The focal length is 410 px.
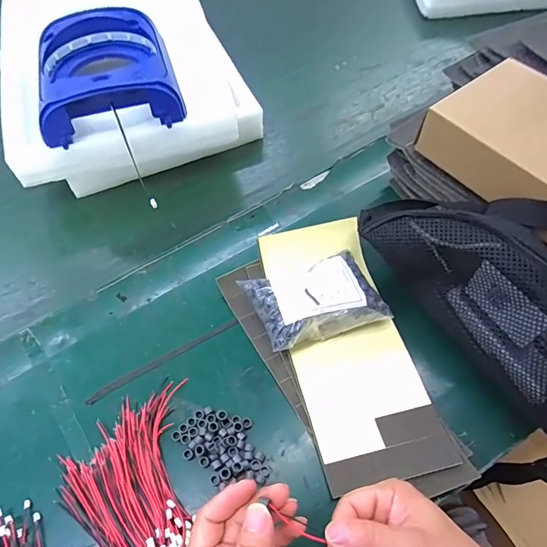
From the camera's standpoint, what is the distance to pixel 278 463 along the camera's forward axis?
0.380 metres

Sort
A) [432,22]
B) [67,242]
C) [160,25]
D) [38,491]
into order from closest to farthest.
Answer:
[38,491] < [67,242] < [160,25] < [432,22]

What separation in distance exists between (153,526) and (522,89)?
596 mm

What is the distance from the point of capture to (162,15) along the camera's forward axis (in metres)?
0.642

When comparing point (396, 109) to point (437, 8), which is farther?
point (437, 8)

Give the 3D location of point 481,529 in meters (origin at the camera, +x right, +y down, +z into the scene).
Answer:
(0.261, 0.322, 0.493)

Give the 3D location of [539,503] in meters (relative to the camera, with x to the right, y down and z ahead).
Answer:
(0.340, 0.296, 0.514)

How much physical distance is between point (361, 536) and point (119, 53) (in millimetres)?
618

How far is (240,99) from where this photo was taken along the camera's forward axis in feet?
2.031

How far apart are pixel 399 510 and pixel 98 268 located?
428mm

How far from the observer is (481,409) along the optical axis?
16.32 inches

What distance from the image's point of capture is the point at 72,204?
0.565m

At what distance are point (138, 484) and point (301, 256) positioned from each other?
12.03 inches

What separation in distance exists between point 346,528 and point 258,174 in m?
0.483

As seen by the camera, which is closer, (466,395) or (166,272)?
(466,395)

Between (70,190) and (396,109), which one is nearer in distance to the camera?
(70,190)

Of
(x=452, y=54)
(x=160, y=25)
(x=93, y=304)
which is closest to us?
(x=93, y=304)

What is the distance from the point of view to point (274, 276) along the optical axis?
484mm

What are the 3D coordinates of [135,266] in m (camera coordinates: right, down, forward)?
(-0.174, -0.006, 0.514)

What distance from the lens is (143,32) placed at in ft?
1.915

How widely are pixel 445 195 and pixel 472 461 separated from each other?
0.304m

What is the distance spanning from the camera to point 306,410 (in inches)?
15.97

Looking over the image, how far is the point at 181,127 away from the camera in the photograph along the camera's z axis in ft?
1.777
